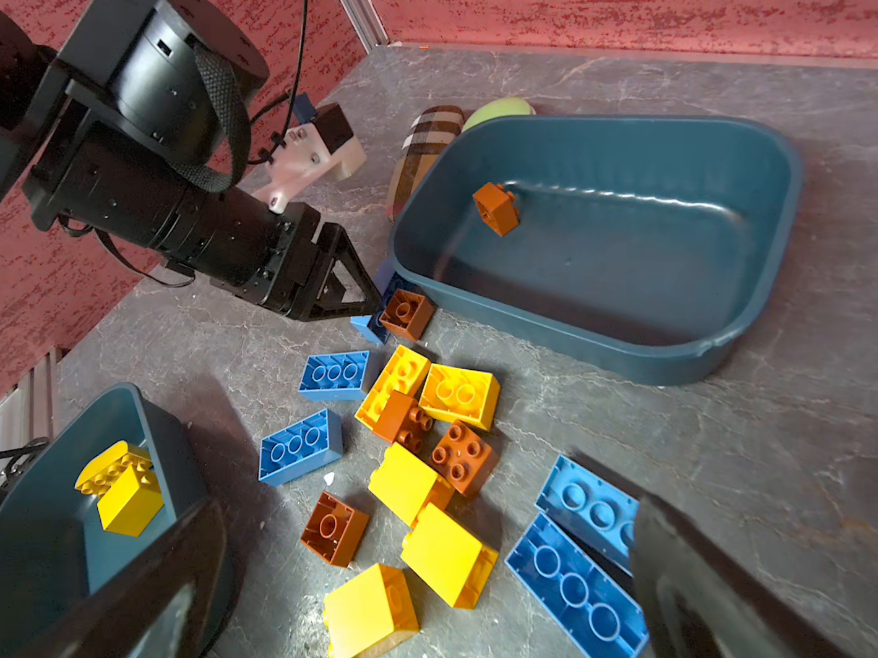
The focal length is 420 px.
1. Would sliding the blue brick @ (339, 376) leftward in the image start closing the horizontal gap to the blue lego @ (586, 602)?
no
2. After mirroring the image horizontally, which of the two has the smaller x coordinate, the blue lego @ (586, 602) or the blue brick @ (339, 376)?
the blue lego
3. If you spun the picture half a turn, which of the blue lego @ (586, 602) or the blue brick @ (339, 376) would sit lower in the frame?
the blue brick
